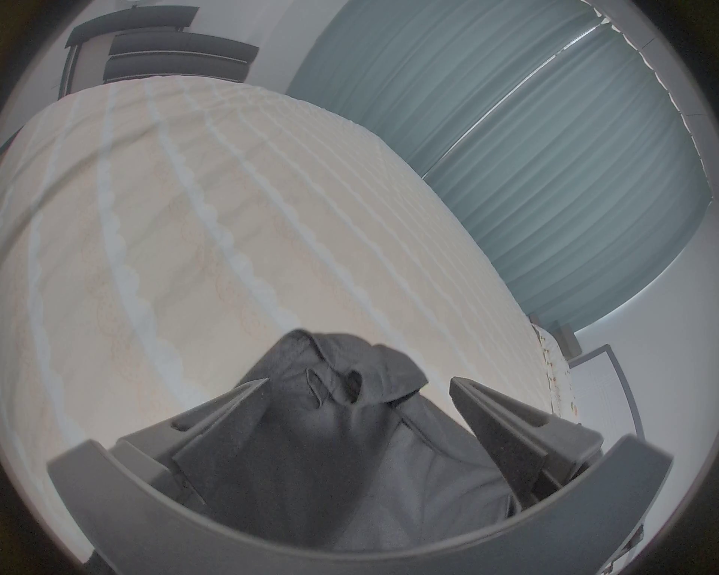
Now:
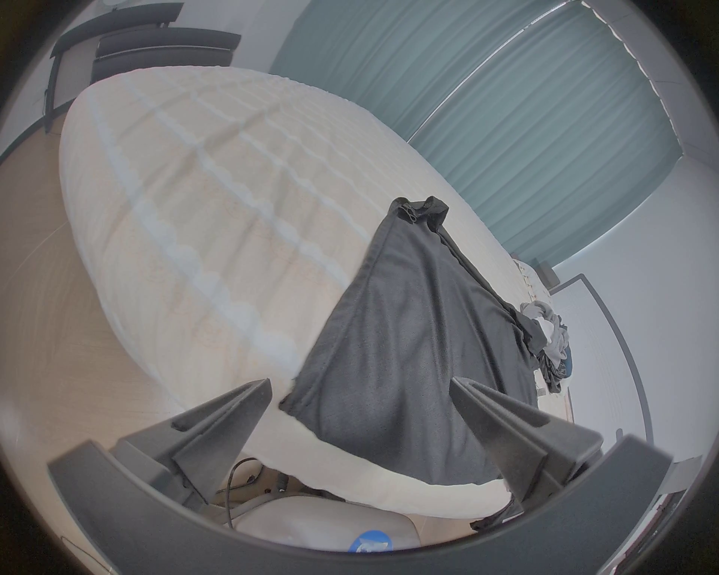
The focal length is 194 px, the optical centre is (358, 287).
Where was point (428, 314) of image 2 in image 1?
out of view
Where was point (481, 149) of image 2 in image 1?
[508, 191]
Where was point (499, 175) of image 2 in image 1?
[527, 223]
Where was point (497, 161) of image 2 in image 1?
[525, 206]
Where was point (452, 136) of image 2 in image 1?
[476, 173]
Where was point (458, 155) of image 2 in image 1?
[480, 195]
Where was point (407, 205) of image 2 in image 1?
[303, 364]
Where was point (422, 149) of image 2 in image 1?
[440, 185]
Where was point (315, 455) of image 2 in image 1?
out of view
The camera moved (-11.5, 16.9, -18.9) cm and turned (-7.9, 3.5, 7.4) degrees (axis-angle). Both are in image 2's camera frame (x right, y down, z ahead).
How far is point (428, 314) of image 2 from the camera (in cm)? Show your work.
In image 1: out of view, so can't triangulate
Depth by eye ≈ 19.7 cm
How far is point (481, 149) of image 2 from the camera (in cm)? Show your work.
In image 1: (508, 191)
Lens distortion: too large to triangulate
Depth by eye ≈ 110.0 cm
